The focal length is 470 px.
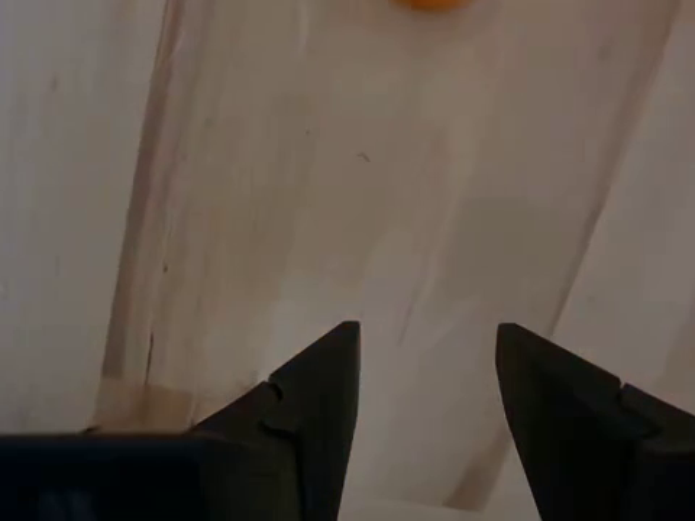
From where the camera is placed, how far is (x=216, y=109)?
152mm

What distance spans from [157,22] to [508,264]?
0.143 meters

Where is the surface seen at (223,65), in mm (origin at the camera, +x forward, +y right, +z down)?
(150, -38, -61)

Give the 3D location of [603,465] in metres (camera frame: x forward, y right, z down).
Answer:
(0.059, 0.034, 0.027)

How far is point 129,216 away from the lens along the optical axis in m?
0.158

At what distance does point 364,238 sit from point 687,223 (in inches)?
5.31

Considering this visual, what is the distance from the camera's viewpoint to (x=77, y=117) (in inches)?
5.86

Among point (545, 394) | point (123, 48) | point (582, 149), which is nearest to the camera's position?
point (545, 394)

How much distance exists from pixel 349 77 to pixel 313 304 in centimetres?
7.9

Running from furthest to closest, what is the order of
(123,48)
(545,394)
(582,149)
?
(582,149)
(123,48)
(545,394)

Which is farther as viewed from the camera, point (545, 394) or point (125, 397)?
point (125, 397)

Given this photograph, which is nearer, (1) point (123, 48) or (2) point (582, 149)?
(1) point (123, 48)

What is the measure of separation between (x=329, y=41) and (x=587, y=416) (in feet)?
0.439

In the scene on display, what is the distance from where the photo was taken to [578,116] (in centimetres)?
16.5

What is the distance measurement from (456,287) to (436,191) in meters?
0.038

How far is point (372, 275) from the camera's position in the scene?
6.76 inches

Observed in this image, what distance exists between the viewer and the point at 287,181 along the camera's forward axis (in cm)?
16.0

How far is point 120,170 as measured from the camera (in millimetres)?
154

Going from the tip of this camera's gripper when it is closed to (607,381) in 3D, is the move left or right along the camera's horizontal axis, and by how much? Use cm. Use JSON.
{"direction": "right", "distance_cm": 2.1}

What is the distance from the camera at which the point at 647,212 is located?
0.177 meters

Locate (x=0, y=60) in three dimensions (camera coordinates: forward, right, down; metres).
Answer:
(0.143, -0.099, -0.057)

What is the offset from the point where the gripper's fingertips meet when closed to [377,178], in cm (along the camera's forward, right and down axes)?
(5.5, -1.0, -4.9)

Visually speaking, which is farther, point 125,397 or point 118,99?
point 125,397

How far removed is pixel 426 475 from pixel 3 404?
0.158 m

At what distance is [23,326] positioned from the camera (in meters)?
0.162

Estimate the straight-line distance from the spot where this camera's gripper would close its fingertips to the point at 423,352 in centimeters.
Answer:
7.6

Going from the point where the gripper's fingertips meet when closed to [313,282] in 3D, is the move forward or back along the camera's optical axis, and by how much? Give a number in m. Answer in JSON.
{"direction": "forward", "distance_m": 0.062}
